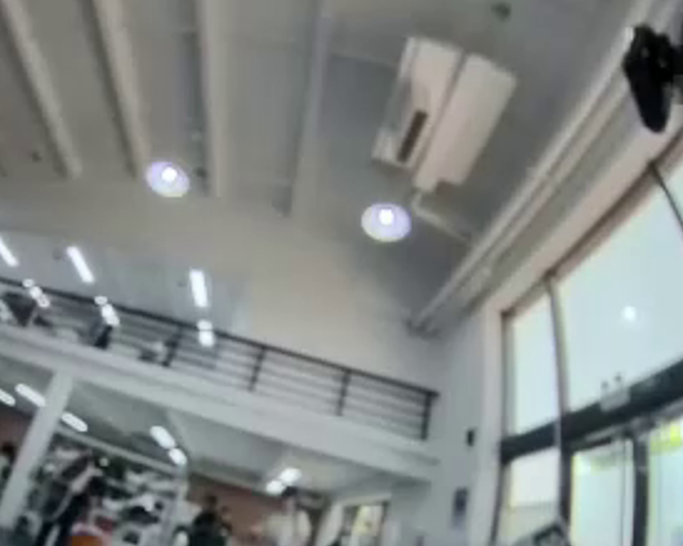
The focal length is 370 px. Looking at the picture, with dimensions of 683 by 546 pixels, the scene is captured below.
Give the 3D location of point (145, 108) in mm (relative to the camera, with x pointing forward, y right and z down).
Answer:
(5497, -2890, -2799)

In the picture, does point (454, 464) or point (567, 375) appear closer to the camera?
point (567, 375)

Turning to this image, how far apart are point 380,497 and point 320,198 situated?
522.9 cm

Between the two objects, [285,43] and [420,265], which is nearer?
[285,43]

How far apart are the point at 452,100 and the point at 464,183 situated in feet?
5.484

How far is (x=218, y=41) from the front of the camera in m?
4.613

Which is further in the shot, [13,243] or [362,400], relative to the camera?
[13,243]

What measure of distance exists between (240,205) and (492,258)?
4097mm

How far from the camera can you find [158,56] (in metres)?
4.898

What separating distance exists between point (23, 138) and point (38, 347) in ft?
13.882

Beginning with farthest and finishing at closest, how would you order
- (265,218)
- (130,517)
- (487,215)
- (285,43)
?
1. (265,218)
2. (487,215)
3. (285,43)
4. (130,517)

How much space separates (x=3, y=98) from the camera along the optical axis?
4.772 meters

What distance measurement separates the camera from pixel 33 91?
4701mm

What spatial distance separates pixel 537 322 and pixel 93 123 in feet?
23.522

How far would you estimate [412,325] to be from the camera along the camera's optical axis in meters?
5.976

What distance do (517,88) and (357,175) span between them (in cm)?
244.8

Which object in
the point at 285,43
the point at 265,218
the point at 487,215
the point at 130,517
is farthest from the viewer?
the point at 265,218

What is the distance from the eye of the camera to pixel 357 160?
5.742 metres

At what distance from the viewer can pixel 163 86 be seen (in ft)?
17.205

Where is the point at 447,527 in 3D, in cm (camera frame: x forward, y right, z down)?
(377.8, 138.7, 275.8)

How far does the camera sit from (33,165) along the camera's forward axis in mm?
5927

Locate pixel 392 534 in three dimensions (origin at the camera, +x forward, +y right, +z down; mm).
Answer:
(4442, 905, 3433)

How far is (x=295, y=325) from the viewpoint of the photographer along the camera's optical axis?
222.37 inches
